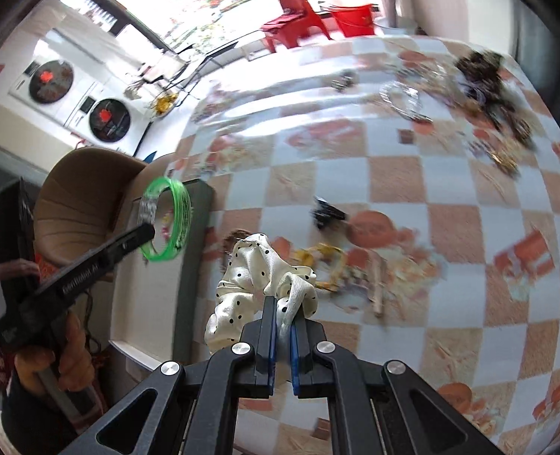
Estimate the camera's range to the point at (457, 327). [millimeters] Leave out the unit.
156
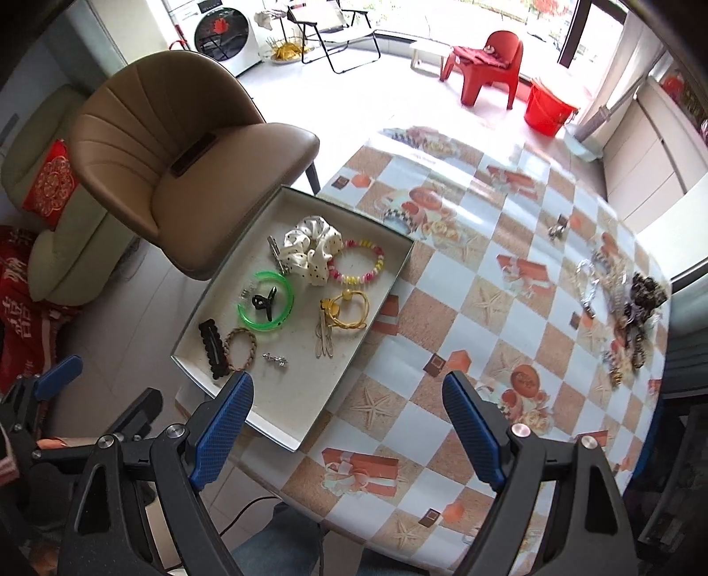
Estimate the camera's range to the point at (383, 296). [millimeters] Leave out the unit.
343
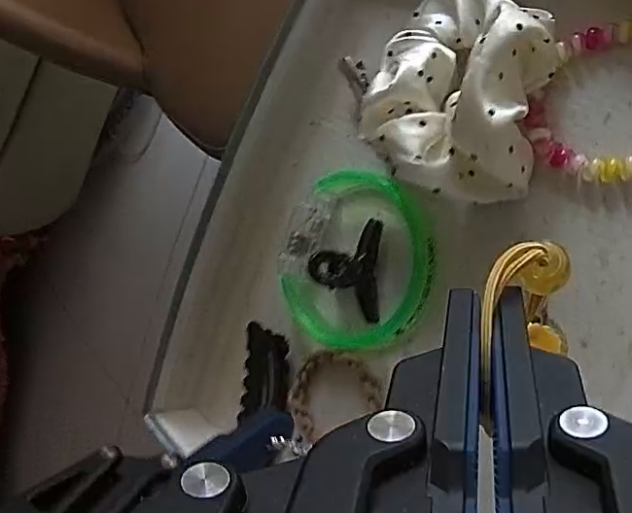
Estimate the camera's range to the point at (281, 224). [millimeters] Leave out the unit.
302
